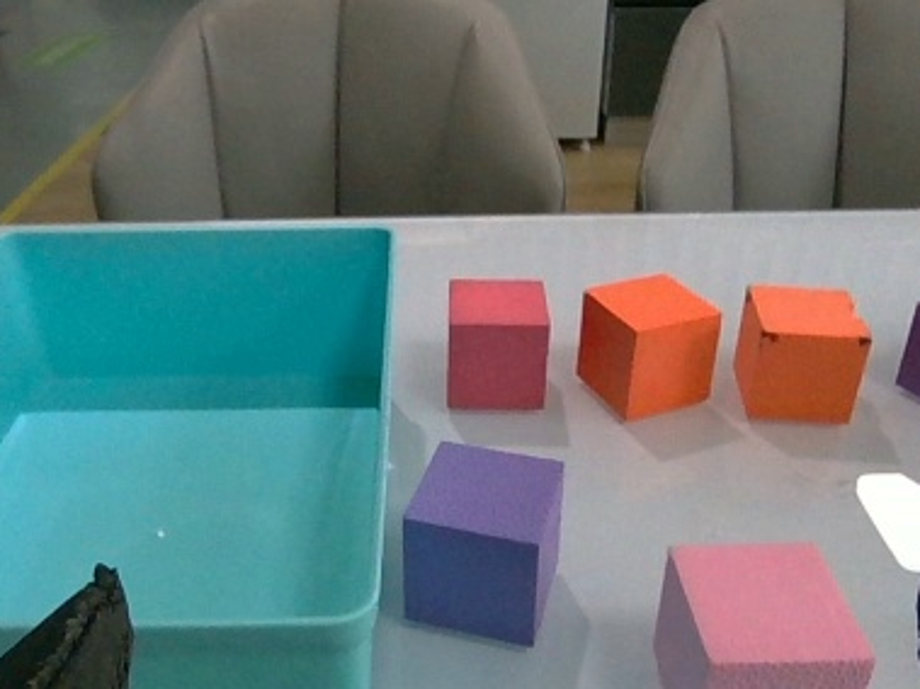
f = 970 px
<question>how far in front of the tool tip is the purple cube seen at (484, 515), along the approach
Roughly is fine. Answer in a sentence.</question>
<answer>Along the gripper's pointing direction, the purple cube seen at (484, 515) lies ahead of the fingertips by 9in.</answer>
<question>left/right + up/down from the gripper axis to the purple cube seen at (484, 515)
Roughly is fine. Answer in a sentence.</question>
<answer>The alignment correction needed for the purple cube seen at (484, 515) in the tool frame is 1in right and 7in down.</answer>
